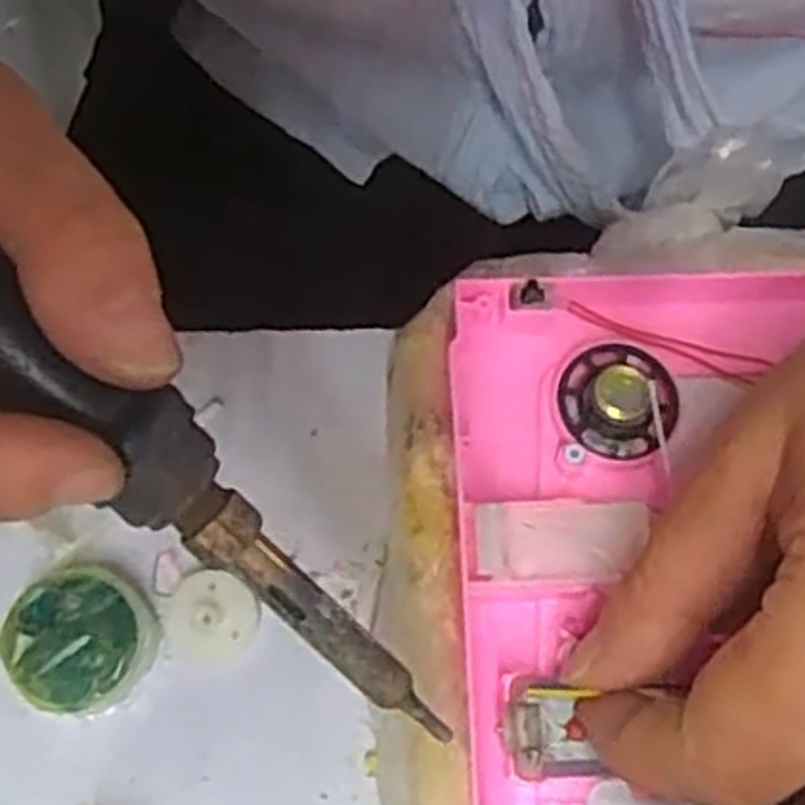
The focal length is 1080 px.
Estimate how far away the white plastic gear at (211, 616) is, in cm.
26.8
